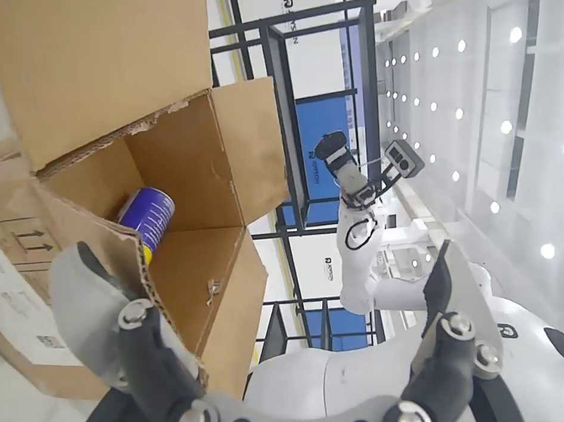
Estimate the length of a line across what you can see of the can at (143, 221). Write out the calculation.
Real size ≈ 6.5 cm
Opposite edges: (120, 210), (164, 232)
Size in pixels = √((164 − 120)² + (232 − 210)²) = 49 px
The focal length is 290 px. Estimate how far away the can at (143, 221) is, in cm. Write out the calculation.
Distance = focal length × real size / size in pixels = 290 × 6.5 / 49 = 38.5 cm
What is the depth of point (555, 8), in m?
3.029
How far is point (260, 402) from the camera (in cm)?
60.0
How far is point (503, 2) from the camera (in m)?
3.635
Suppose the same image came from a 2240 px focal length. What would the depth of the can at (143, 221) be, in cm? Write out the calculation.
Distance = focal length × real size / size in pixels = 2240 × 6.5 / 49 = 297.1 cm
